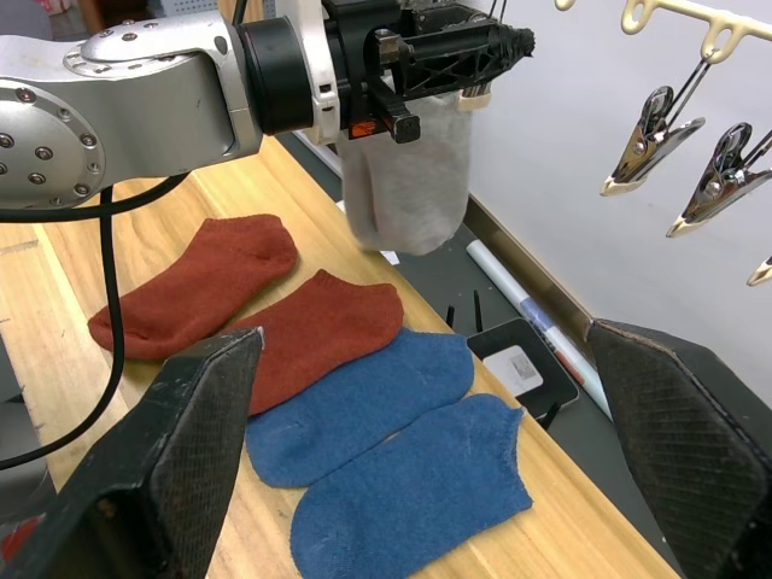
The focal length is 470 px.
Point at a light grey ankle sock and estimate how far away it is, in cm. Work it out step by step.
Pixel: (407, 181)
Edge pixels: (342, 184), (469, 170)
Span in the image = √((469 - 342)² + (184 - 170)²) = 128 px
Real span ≈ 9.5 cm
Distance = focal length × real span / span in the image = 470 × 9.5 / 128 = 34.9 cm
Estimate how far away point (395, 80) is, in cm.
21.1
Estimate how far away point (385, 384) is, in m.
0.346
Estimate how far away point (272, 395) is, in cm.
32.3
